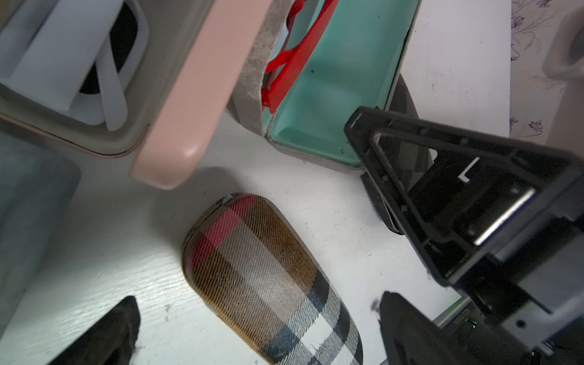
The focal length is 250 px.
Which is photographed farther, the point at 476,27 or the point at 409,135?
the point at 476,27

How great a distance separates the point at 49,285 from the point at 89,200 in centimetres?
3.9

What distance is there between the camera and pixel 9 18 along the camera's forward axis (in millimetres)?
82

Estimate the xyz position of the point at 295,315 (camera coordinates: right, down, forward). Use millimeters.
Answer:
(1, 70, 146)

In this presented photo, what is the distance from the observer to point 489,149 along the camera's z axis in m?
0.112

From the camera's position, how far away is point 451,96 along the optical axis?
340 millimetres

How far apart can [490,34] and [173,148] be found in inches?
20.82

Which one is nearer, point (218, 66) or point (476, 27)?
point (218, 66)

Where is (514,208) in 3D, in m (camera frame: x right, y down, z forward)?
(0.088, 0.009, 0.110)

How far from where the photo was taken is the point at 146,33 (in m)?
0.110

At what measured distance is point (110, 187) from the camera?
0.116 meters

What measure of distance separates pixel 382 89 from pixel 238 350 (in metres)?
0.187

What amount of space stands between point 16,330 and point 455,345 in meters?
0.169

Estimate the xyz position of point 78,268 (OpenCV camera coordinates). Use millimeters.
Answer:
(-103, 39, 111)

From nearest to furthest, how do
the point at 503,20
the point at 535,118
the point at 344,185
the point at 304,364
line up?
the point at 304,364
the point at 344,185
the point at 503,20
the point at 535,118

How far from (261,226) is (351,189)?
0.118 metres

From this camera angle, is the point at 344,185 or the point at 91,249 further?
the point at 344,185

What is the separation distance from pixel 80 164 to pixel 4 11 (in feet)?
0.200

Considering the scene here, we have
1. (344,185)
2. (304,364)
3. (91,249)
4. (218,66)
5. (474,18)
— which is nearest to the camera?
(218,66)

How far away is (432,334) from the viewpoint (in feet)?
0.262

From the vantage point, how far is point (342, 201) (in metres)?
0.224

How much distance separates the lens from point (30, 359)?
0.339 feet

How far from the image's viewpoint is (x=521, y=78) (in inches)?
21.60
